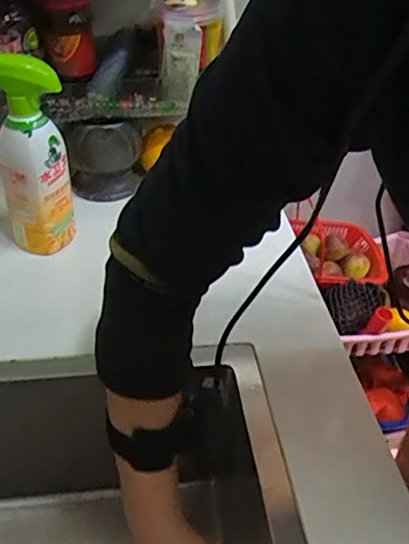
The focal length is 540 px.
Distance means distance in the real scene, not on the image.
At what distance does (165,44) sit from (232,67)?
40.7 centimetres

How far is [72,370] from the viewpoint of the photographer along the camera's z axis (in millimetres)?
520

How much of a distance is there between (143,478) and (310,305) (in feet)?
0.81

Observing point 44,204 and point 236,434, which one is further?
point 44,204

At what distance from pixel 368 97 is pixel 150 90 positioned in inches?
19.42

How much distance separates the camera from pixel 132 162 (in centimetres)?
72.3

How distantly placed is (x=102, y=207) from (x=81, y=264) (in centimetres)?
10.6

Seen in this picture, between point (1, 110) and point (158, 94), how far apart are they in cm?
19.6

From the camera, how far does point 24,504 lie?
606mm

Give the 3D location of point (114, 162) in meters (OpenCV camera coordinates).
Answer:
(-0.120, -0.146, 0.707)

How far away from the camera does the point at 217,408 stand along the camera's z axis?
475mm

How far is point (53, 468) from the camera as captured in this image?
2.135ft

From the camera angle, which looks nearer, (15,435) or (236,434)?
(236,434)

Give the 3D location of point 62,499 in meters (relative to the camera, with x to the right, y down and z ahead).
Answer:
(-0.158, 0.251, 0.616)

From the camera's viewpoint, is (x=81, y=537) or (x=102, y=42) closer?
(x=81, y=537)

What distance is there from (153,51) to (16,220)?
28.3cm

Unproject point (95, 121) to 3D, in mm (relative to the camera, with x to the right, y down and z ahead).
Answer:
(-138, -191, 665)

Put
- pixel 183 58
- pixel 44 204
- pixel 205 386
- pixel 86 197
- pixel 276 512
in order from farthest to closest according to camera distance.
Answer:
pixel 86 197 → pixel 183 58 → pixel 44 204 → pixel 205 386 → pixel 276 512

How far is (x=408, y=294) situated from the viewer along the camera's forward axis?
0.88 metres

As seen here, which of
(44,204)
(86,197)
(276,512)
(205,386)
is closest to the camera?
(276,512)

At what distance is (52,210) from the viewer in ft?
1.99

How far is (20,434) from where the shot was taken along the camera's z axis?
0.62 meters

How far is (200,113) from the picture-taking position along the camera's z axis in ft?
0.98
